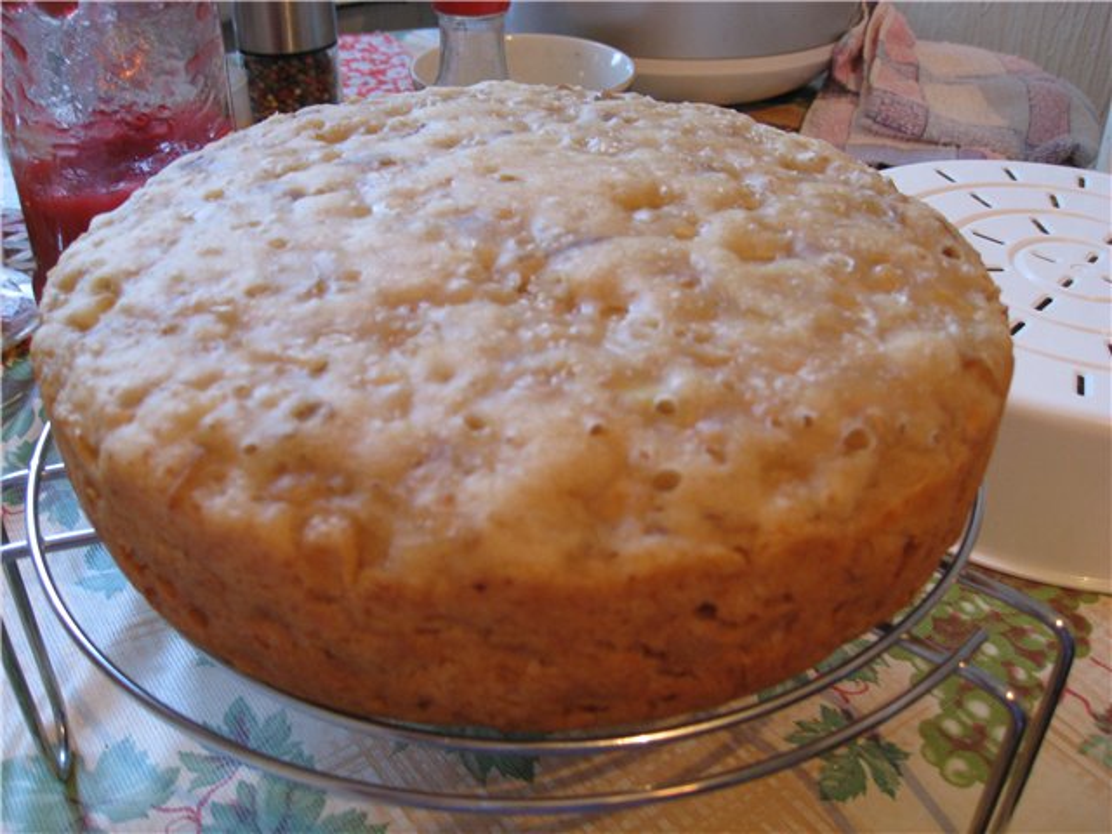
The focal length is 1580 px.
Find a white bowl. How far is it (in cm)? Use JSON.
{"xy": [549, 63], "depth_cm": 76.3}
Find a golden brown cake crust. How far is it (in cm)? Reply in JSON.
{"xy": [522, 403], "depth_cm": 43.3}
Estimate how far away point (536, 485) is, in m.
0.422
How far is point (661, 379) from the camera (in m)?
0.439
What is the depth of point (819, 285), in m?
0.461
